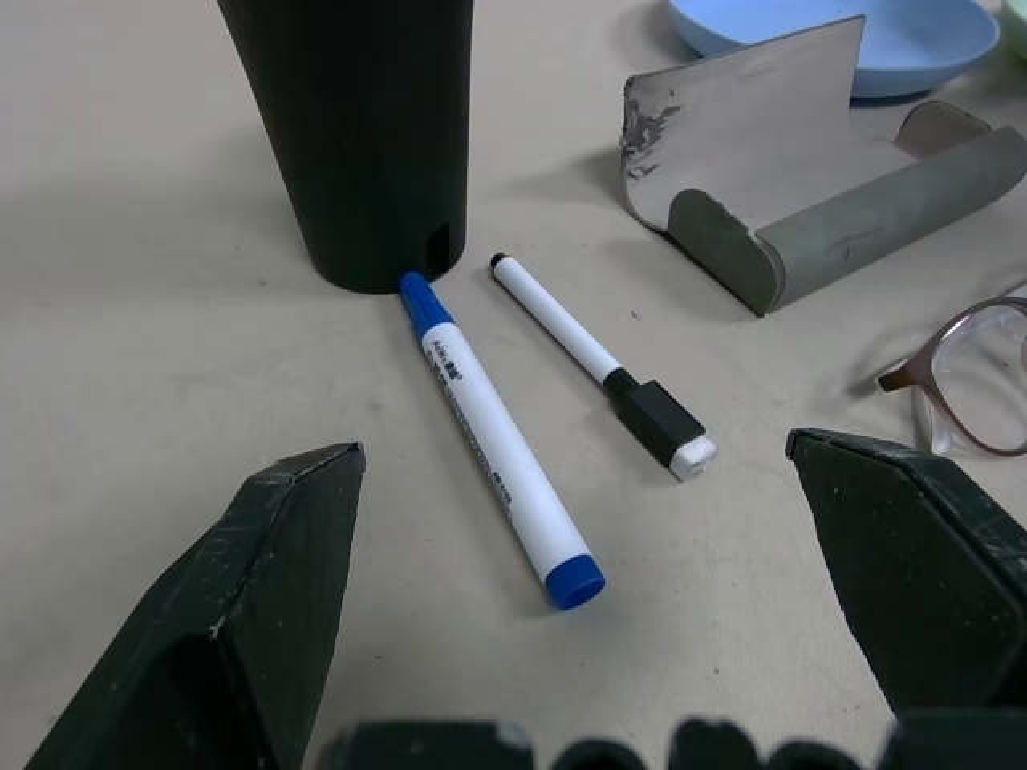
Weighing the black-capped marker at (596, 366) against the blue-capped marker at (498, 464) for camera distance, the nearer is the blue-capped marker.
